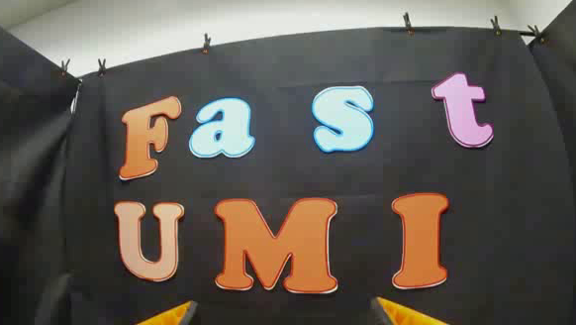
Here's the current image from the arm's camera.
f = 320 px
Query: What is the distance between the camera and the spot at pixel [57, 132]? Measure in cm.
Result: 104.5 centimetres
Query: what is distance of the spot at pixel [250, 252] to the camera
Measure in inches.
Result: 32.7 inches
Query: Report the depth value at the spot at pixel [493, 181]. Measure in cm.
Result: 79.4 centimetres
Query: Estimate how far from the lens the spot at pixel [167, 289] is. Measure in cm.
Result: 83.1 centimetres
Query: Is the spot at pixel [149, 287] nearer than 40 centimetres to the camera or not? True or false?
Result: false
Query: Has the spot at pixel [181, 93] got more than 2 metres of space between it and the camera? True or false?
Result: false
